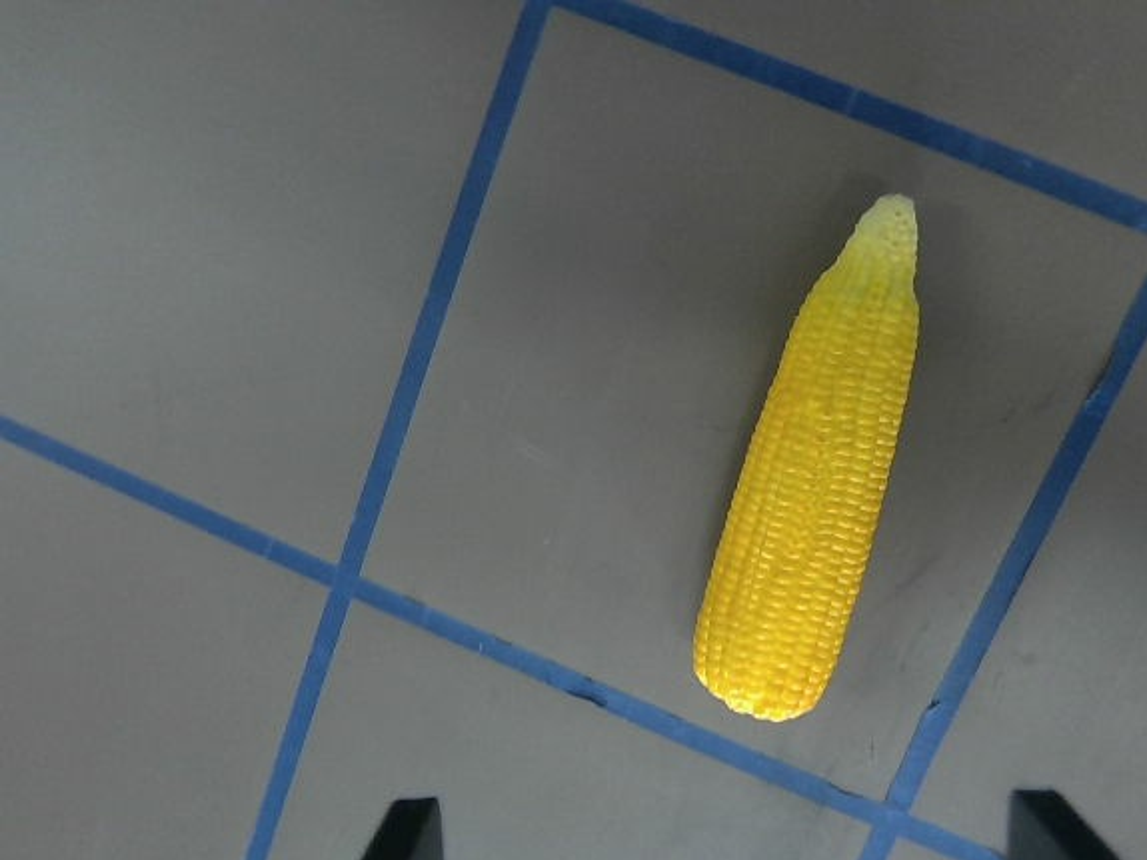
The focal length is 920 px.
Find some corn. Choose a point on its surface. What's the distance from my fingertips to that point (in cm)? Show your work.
Where the fingertips would meet: at (716, 815), depth ~ 16.0 cm
Corn: at (792, 555), depth ~ 30.7 cm
Ahead = object depth - fingertip depth = 30.7 - 16.0 = 14.7 cm
Right of the fingertips ~ 3.6 cm
Down from the fingertips ~ -3.3 cm
Distance = sqrt(ahead**2 + right**2 + down**2) = sqrt(14.7**2 + 3.6**2 + (-3.3)**2) = 15.5 cm
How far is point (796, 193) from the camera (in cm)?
32.8
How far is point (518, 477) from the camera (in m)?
0.36
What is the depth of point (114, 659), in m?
0.40
